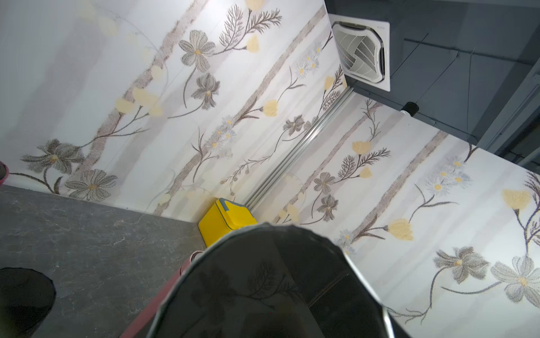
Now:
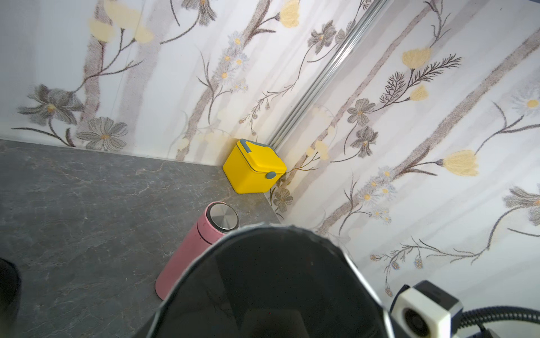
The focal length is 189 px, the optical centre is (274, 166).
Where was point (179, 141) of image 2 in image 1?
[161, 196]
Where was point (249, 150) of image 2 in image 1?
[227, 209]
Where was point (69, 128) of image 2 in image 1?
[62, 176]
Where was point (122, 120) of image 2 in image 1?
[114, 173]
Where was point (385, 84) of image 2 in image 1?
[341, 163]
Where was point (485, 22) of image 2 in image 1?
[401, 130]
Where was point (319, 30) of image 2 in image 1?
[292, 120]
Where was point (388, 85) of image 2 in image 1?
[343, 164]
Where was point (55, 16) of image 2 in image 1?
[92, 94]
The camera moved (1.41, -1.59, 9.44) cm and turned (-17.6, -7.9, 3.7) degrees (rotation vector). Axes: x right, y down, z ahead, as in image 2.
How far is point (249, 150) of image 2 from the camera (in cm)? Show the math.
In image 1: (227, 209)
Lens distortion: small
Without the rotation = (227, 209) rotated by (17.6, 7.9, -3.7) degrees = (256, 152)
Parallax in x = 256 − 249 = 7 px, too small to triangulate
Depth by eye ≈ 72.9 cm
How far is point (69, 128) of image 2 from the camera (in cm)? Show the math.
In image 1: (62, 176)
Lens distortion: small
Without the rotation = (62, 176) rotated by (17.6, 7.9, -3.7) degrees = (109, 131)
Parallax in x = 109 − 69 = 40 px
Pixels from centre = 109 − 274 = -165 px
Depth = (focal length × move right − pixels from centre × move ahead) / parallax = (189 × 1.41 − (-165) × 9.44) / 40 = (266.49 − (-1557.6)) / 40 = 1824.09 / 40 = 45.6 cm
